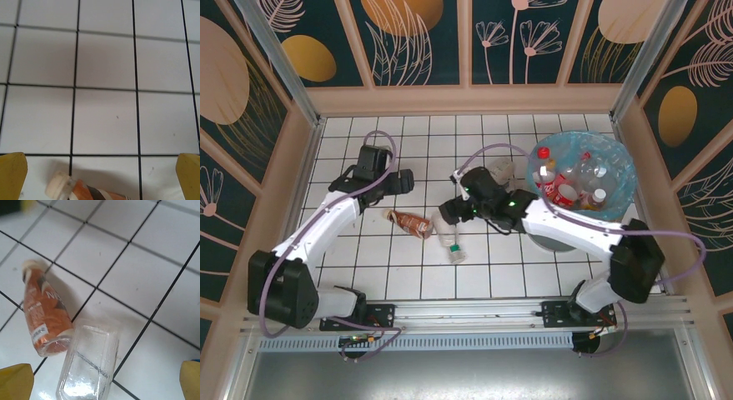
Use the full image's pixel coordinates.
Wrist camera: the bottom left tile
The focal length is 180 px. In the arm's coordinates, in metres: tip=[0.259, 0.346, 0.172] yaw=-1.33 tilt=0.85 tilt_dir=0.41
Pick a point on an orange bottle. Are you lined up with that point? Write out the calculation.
Orange bottle: at (44, 314)
Spot straight below the gripper: (127, 374)
Error right in the picture ≈ -0.098 m
Error up in the picture ≈ 0.072 m
Picture right, in the arm's axes = (cos(yaw), sin(yaw)) = (cos(-1.33), sin(-1.33)) = (0.238, -0.971)
Picture up, in the arm's axes = (-sin(yaw), cos(yaw)) = (0.971, 0.238)
Move = error right × picture right + error up × picture up = -0.098 × (0.238, -0.971) + 0.072 × (0.971, 0.238) = (0.047, 0.112) m
New position = tip + move = (0.259, 0.346) + (0.047, 0.112) = (0.306, 0.458) m
Length of the move = √(0.047² + 0.112²) = 0.121 m
Lined up (within 0.02 m)? 0.121 ≥ 0.02, so no
